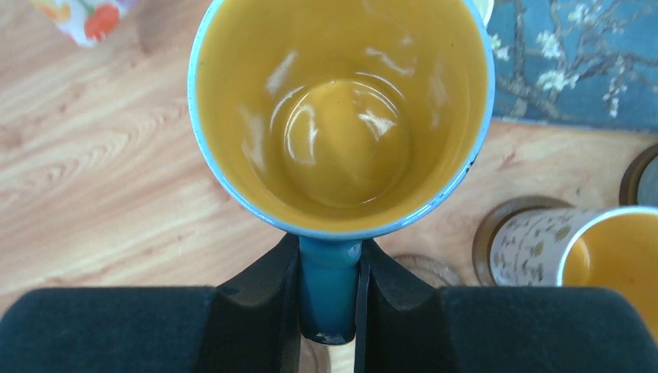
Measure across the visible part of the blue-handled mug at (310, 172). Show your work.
Real span ≈ 6.6 cm
Opposite edges: (212, 172), (466, 172)
Span in the image = 466 - 212 = 254 px
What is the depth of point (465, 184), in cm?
31.4
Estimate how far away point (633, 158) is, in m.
0.30
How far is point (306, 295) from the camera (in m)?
0.10
